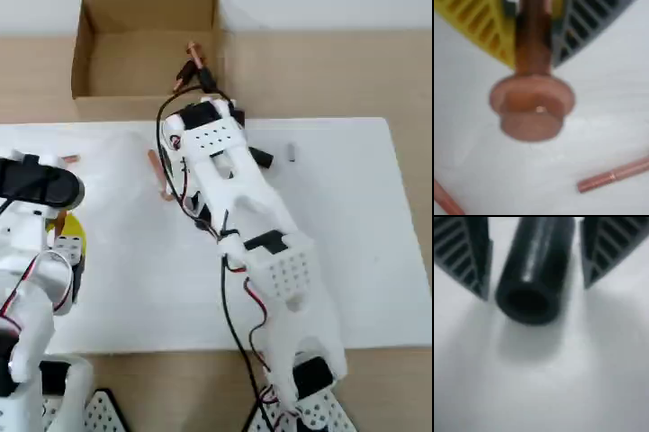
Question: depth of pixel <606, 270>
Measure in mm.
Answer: 78

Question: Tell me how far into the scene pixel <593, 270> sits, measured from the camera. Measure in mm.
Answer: 86

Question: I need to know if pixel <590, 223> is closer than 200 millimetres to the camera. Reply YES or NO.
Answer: YES

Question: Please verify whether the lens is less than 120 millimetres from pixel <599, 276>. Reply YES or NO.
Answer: YES

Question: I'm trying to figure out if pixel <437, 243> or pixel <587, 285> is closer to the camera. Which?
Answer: pixel <437, 243>

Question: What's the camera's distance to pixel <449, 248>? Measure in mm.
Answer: 70

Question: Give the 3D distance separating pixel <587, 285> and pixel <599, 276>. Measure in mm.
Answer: 11

